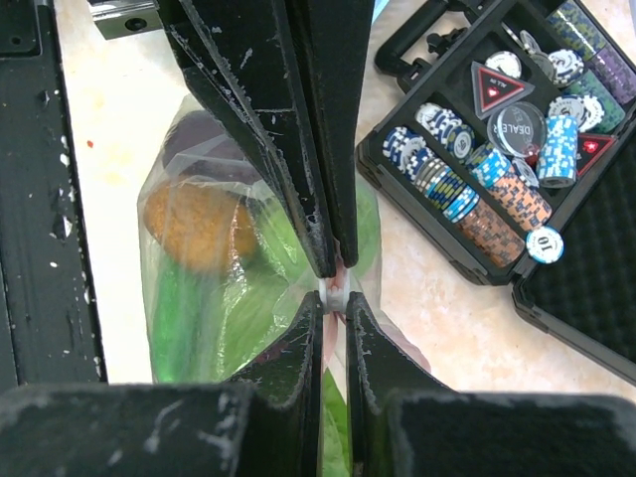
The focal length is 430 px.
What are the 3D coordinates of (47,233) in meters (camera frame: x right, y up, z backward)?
(-0.241, 0.005, -0.399)

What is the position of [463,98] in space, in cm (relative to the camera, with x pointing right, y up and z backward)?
(15.4, 14.8, -44.5)

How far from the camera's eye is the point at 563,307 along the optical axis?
0.42 metres

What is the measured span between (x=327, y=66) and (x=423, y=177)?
1.105ft

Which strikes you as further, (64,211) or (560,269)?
(560,269)

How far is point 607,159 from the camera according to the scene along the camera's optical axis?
45.9cm

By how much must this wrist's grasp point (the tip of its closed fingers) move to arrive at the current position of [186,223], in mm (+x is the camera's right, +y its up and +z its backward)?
(-73, 29, -71)

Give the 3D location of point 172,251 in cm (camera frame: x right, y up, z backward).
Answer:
(-7.3, -0.7, -22.3)

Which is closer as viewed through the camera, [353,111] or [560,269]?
[353,111]

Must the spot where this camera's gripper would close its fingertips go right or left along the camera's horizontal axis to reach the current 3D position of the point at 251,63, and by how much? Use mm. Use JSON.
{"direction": "left", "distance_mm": 21}

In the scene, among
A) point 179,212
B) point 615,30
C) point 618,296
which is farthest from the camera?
point 615,30

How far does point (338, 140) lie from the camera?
0.10 metres

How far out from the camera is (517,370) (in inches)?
18.93

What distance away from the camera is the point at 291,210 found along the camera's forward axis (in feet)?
0.38

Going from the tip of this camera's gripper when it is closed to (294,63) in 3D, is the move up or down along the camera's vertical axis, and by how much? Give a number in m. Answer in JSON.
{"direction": "up", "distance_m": 0.058}

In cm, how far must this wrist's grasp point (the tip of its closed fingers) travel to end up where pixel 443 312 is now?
35.2

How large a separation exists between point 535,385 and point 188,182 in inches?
18.14

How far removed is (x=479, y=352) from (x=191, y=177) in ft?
1.27

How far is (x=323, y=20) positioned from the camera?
0.282 feet

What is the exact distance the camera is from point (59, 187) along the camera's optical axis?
40.5cm

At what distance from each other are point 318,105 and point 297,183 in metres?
0.02

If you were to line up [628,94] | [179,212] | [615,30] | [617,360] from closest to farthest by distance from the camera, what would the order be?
[179,212]
[617,360]
[628,94]
[615,30]

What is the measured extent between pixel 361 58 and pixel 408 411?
0.266ft

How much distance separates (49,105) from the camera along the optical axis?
41.0 cm

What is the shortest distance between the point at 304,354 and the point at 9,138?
1.394 feet

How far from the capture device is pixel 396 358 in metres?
0.09

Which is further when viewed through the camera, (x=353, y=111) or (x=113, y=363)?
(x=113, y=363)
